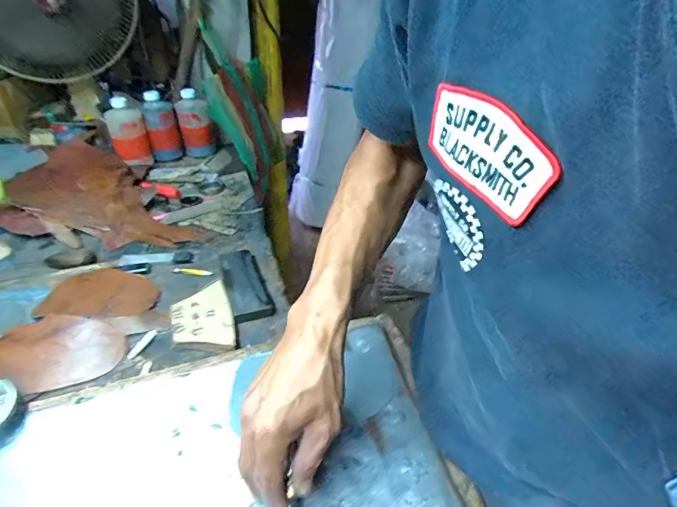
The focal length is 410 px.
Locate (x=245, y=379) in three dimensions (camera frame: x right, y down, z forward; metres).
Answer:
(-0.099, 0.134, 0.436)

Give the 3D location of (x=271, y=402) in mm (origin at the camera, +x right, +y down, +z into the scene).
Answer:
(-49, 109, 299)

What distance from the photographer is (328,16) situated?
5.821 feet

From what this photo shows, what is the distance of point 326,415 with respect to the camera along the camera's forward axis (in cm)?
30.7

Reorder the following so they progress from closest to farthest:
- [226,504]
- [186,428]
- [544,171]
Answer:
1. [544,171]
2. [226,504]
3. [186,428]

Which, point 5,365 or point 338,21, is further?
point 338,21

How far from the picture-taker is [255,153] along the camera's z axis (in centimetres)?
104.1

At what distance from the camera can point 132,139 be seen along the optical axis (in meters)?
0.896

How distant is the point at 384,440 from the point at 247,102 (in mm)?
887

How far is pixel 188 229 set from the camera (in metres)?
0.765

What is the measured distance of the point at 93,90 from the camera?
101.8 centimetres

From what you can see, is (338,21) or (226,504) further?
(338,21)

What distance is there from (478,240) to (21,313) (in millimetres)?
625

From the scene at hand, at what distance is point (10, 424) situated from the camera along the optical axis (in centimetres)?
40.7

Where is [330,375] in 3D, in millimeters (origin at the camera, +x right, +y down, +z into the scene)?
(-6, 93, 312)

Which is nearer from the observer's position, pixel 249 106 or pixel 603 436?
pixel 603 436

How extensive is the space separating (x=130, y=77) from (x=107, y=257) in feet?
2.809

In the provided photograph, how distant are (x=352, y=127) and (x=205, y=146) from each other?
1.278 metres

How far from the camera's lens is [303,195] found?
2237 millimetres

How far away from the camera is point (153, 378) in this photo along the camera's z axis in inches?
17.59

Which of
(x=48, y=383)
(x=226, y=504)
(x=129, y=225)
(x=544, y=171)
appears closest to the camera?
(x=544, y=171)

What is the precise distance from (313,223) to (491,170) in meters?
2.048

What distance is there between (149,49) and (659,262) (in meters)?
1.673
